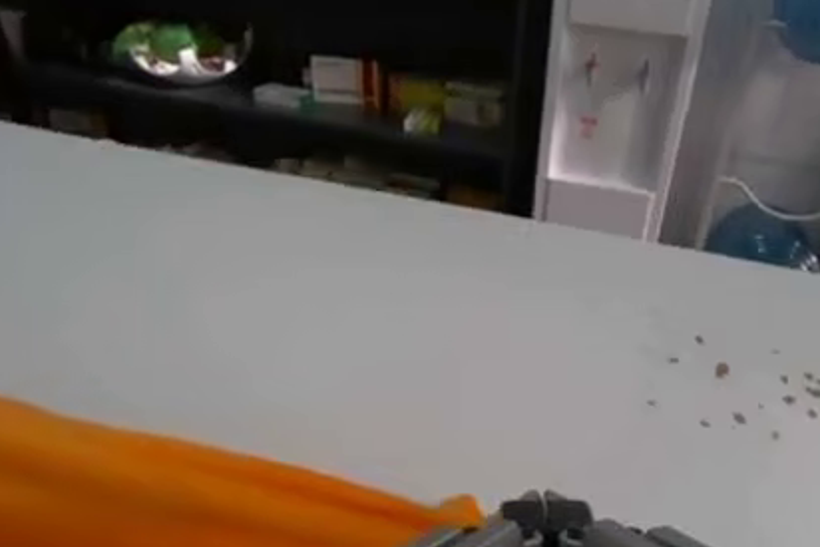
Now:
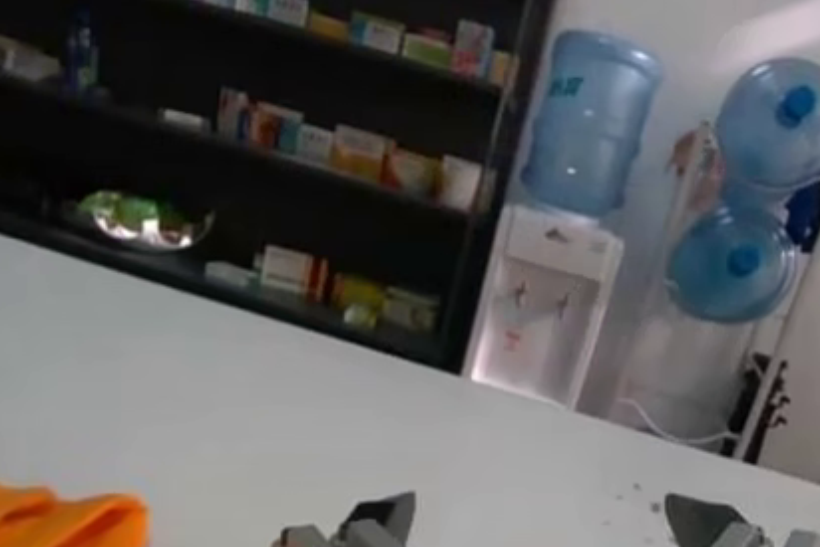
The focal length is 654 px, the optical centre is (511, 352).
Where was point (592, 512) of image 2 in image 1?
[635, 386]
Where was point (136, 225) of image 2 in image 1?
[174, 58]
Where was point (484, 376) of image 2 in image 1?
[561, 174]
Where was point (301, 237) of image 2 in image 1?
[346, 38]
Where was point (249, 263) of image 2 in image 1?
[298, 80]
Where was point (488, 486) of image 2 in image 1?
[502, 367]
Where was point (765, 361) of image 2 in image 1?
out of view
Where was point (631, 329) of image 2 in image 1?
[733, 88]
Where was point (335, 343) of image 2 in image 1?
[335, 189]
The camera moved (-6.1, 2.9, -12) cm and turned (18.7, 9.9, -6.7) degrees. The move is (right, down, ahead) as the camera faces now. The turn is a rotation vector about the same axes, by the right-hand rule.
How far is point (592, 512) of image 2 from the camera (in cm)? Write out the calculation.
In image 1: (635, 386)
Lens distortion: small
With the camera's turn undone = (635, 386) rotated by (-18.7, -9.9, 6.7) degrees = (507, 618)
Disparity in y = 618 − 512 = 106 px
Pixels from centre = 618 − 352 = 266 px
Depth = (focal length × move down − pixels from centre × move ahead) / disparity = (654 × 2.9 − 266 × (-12)) / 106 = (1896.6 − (-3192)) / 106 = 5088.6 / 106 = 48.0 cm
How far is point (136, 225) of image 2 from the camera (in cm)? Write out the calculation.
In image 1: (174, 58)
Lens distortion: small
With the camera's turn undone = (174, 58) rotated by (-18.7, -9.9, 6.7) degrees = (85, 230)
Disparity in x = 85 − 136 = -51 px
Pixels from centre = 85 − 511 = -426 px
Depth = (focal length × move right − pixels from centre × move ahead) / disparity = (654 × (-6.1) − (-426) × (-12)) / (-51) = (-3989.4 − 5112) / (-51) = -9101.4 / (-51) = 178.5 cm
